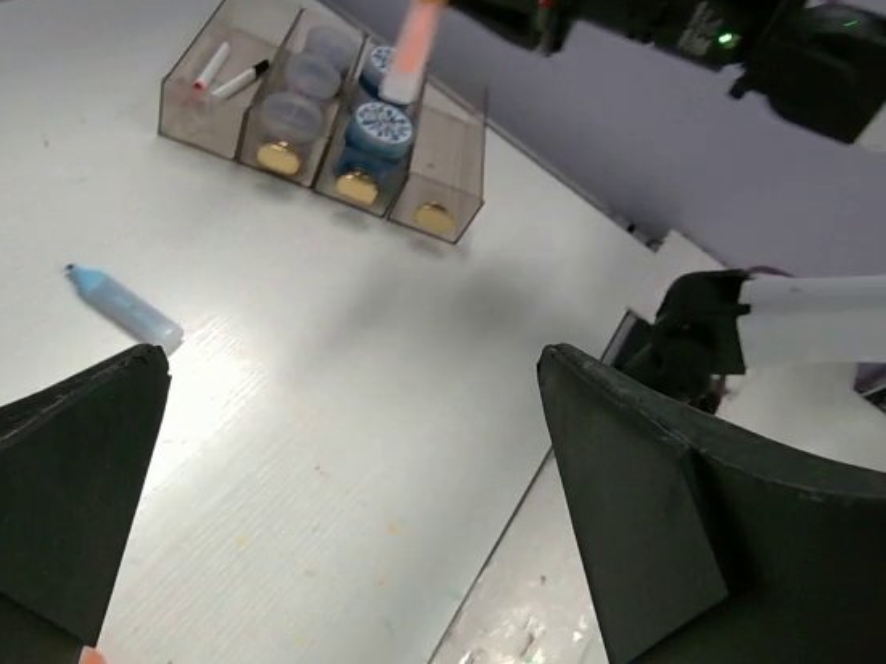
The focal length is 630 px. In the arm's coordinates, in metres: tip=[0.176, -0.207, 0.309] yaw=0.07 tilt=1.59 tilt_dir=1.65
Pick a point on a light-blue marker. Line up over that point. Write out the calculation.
Light-blue marker: at (126, 309)
Spot straight below the gripper: (204, 631)
Error right in the image ≈ -0.095 m
Error up in the image ≈ 0.208 m
Image right, in the arm's axes = (cos(yaw), sin(yaw)) = (cos(0.07), sin(0.07)) = (0.998, 0.070)
Image up, in the arm's axes = (-sin(yaw), cos(yaw)) = (-0.070, 0.998)
Move = error right × image right + error up × image up = -0.095 × (0.998, 0.070) + 0.208 × (-0.070, 0.998) = (-0.109, 0.201) m
New position = tip + move = (0.176, -0.207) + (-0.109, 0.201) = (0.067, -0.006) m
Length of the move = √((-0.109)² + 0.201²) = 0.229 m
Lined up before moving (within 0.02 m)? 0.229 ≥ 0.02, so no
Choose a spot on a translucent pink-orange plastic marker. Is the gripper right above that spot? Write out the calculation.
Translucent pink-orange plastic marker: at (401, 84)
Spot straight below the gripper: (204, 631)
Error right in the image ≈ 0.059 m
Error up in the image ≈ 0.304 m
Image right, in the arm's axes = (cos(yaw), sin(yaw)) = (cos(0.07), sin(0.07)) = (0.998, 0.070)
Image up, in the arm's axes = (-sin(yaw), cos(yaw)) = (-0.070, 0.998)
Move = error right × image right + error up × image up = 0.059 × (0.998, 0.070) + 0.304 × (-0.070, 0.998) = (0.038, 0.308) m
New position = tip + move = (0.176, -0.207) + (0.038, 0.308) = (0.214, 0.101) m
Length of the move = √(0.038² + 0.308²) = 0.310 m
Lined up (within 0.02 m)? 0.310 ≥ 0.02, so no
